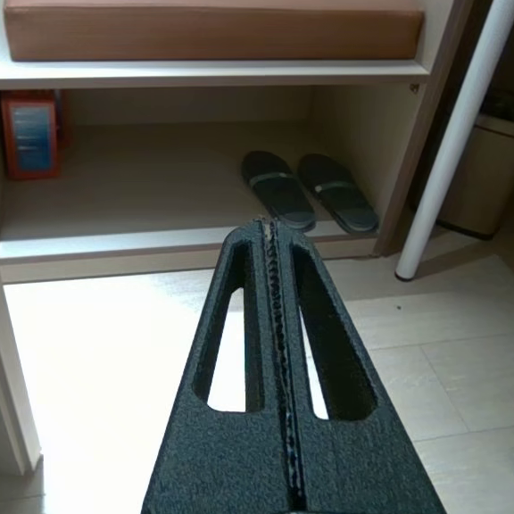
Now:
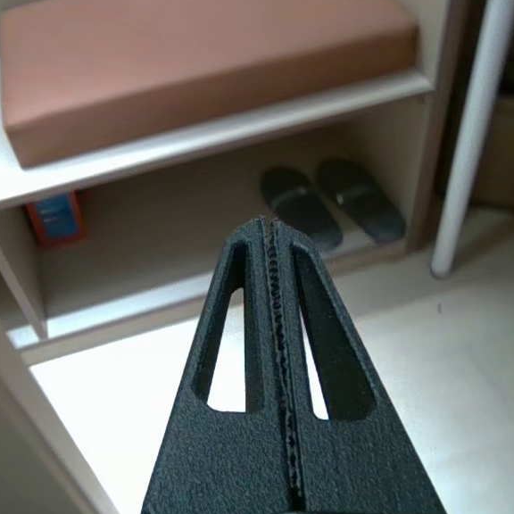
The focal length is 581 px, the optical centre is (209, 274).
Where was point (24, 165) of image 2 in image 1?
[15, 57]
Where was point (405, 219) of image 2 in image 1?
[378, 217]
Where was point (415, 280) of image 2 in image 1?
[379, 278]
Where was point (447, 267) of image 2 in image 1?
[411, 271]
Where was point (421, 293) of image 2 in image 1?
[383, 292]
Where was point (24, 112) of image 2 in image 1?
out of view
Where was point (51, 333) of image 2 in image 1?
[1, 253]
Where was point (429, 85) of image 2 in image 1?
[426, 72]
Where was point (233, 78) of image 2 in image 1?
[241, 17]
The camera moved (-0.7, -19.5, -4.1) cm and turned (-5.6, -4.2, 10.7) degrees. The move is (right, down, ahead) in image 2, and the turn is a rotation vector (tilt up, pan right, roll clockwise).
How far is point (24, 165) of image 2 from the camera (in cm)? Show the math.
Same point in image 1: (15, 57)
Lens distortion: small
Corrected for the turn = (15, 57) rotated by (5.6, 4.2, -10.7) degrees = (12, 33)
Disparity in y = 33 - 165 = -132 px
Pixels from centre = 33 - 274 = -241 px
Depth = (focal length * move down - pixels from centre * move ahead) / disparity = (581 * (-19.5) - (-241) * (-4.1)) / (-132) = (-11329.5 - 988.1) / (-132) = -12317.6 / (-132) = 93.3 cm
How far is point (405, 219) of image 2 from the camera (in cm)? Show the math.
Same point in image 1: (378, 217)
Lens distortion: small
Corrected for the turn = (378, 217) rotated by (5.6, 4.2, -10.7) degrees = (409, 121)
Disparity in y = 121 - 219 = -98 px
Pixels from centre = 121 - 274 = -153 px
Depth = (focal length * move down - pixels from centre * move ahead) / disparity = (581 * (-19.5) - (-153) * (-4.1)) / (-98) = (-11329.5 - 627.3) / (-98) = -11956.8 / (-98) = 122.0 cm
